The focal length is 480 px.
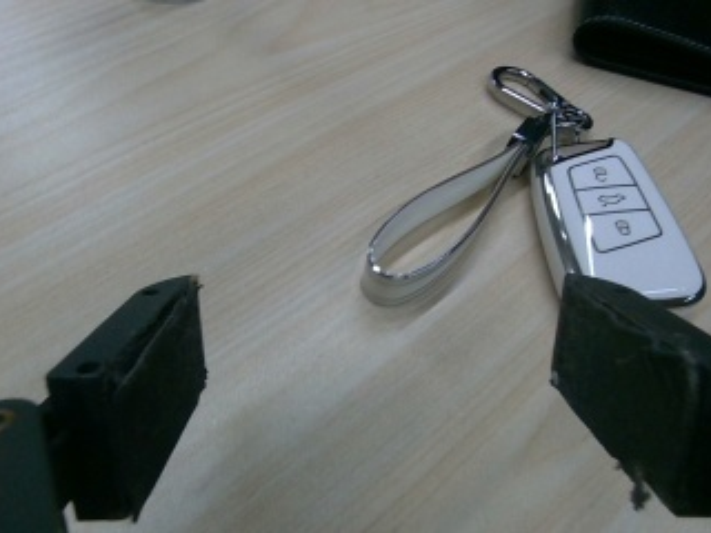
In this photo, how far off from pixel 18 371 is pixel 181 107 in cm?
10.9

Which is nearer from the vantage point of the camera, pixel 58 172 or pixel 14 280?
pixel 14 280

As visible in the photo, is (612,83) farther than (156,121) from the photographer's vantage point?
Yes

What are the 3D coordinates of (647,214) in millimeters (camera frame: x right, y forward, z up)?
(90, 151, 16)

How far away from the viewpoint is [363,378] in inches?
5.23

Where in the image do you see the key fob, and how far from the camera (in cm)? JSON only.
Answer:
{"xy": [616, 223], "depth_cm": 14.9}

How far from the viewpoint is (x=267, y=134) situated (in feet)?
0.589

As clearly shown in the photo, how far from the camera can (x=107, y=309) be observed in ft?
0.457

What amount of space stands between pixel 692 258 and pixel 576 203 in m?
0.036

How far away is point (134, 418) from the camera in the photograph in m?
0.069

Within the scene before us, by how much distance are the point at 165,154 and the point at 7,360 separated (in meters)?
0.083

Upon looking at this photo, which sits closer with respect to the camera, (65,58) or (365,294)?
(365,294)

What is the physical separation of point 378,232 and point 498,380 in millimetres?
57

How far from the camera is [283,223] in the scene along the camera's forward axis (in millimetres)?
159

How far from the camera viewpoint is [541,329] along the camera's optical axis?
14.5cm

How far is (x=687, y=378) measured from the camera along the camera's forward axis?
2.49 inches

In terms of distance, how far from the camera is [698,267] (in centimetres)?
14.4

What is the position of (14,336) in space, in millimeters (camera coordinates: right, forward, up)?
(-96, 132, -20)
